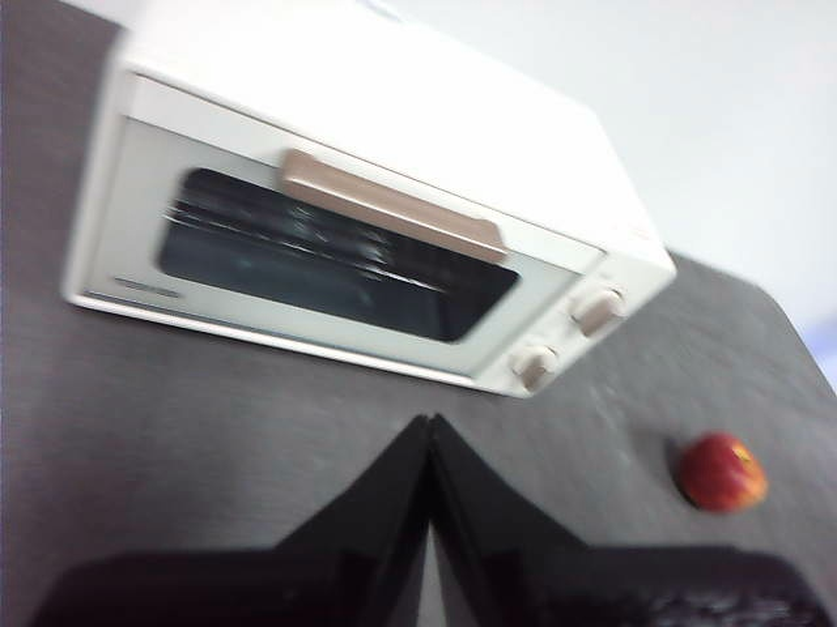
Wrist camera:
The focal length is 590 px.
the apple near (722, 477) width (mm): 74
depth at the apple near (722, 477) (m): 0.572
